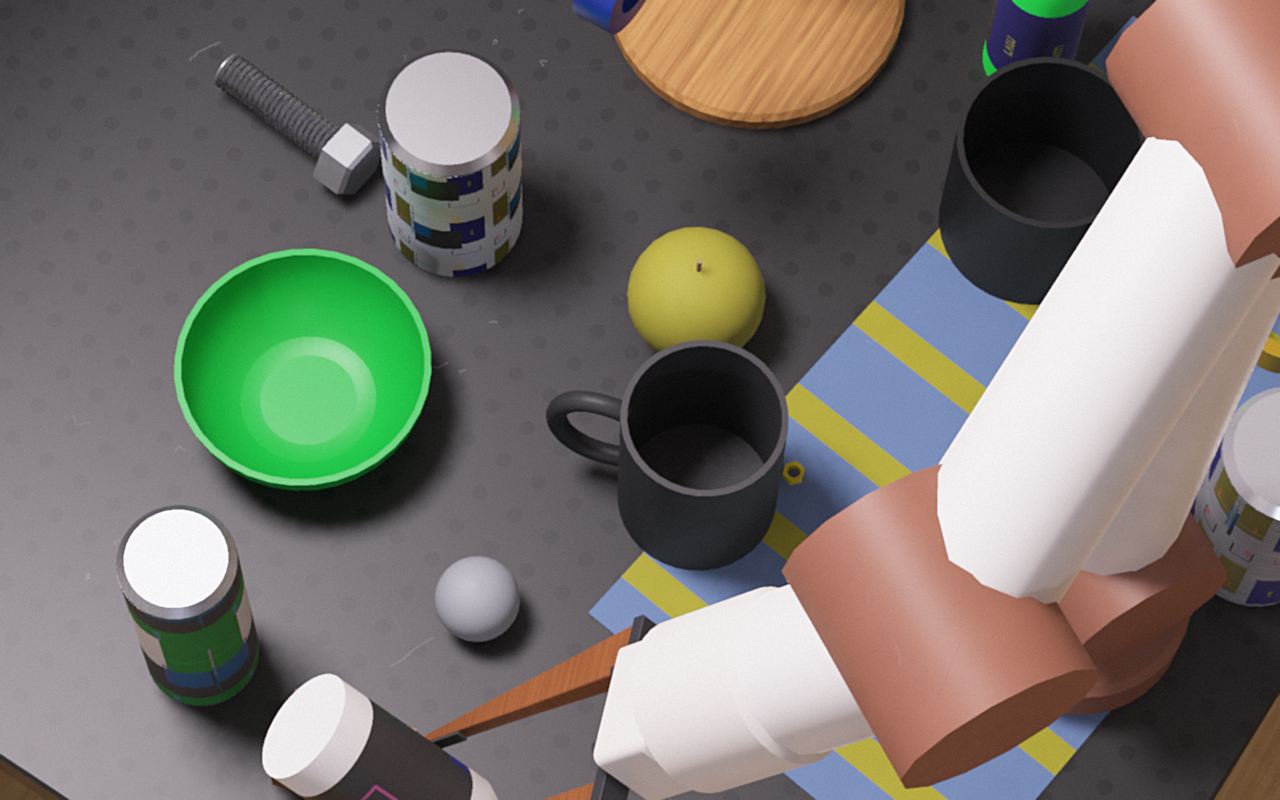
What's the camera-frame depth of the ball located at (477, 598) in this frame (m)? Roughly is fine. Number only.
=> 1.7
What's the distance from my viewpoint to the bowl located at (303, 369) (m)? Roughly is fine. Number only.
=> 1.8
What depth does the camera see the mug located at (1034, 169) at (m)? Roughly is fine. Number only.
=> 1.8
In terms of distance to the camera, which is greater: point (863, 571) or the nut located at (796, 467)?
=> nut located at (796, 467)
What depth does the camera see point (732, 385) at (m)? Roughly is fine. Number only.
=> 1.7
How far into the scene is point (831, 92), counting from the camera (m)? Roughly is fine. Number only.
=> 1.8
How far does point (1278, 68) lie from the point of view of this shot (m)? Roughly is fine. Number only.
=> 1.2
